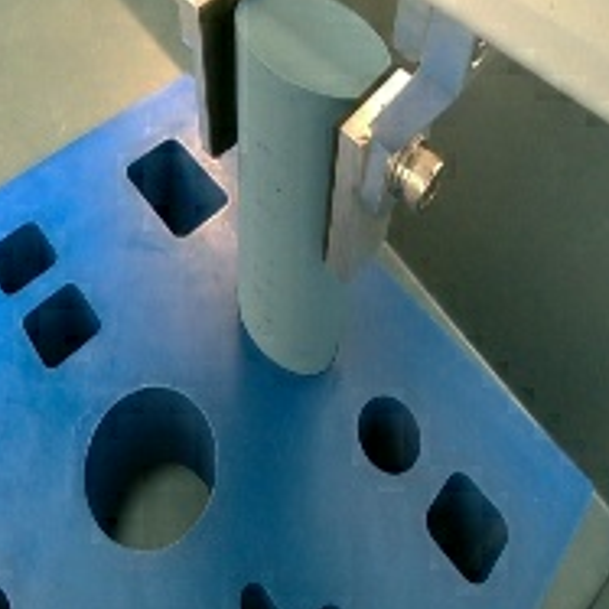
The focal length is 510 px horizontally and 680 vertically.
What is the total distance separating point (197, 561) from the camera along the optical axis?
15.8cm

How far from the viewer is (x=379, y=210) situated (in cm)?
12.3

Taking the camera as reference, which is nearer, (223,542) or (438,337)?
(223,542)

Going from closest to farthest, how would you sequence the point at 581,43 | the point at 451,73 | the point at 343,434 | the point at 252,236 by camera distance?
the point at 581,43
the point at 451,73
the point at 252,236
the point at 343,434

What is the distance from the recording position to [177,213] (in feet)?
0.867

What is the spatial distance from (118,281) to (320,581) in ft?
0.373

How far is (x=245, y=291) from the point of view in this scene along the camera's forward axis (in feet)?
0.585

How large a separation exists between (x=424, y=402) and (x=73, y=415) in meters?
0.128

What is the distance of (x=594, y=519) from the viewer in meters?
0.240

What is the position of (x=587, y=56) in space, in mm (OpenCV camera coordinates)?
(36, -24, 67)

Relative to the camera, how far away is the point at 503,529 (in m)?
0.180

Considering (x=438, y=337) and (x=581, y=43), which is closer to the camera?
(x=581, y=43)

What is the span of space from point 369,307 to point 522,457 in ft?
0.228

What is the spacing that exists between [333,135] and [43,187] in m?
0.155

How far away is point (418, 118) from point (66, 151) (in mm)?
183

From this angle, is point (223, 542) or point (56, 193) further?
point (56, 193)

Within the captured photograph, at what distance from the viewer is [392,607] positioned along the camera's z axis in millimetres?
161

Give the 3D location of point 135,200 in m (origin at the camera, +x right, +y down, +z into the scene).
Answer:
(-0.075, -0.035, 0.220)

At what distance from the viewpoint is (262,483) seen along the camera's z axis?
172 mm

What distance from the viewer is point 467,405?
0.198 metres

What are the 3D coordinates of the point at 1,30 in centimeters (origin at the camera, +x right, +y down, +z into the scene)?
(-21.5, -14.6, 33.9)

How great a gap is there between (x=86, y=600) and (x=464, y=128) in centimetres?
22.3

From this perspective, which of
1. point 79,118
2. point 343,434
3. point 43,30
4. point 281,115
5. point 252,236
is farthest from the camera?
point 43,30
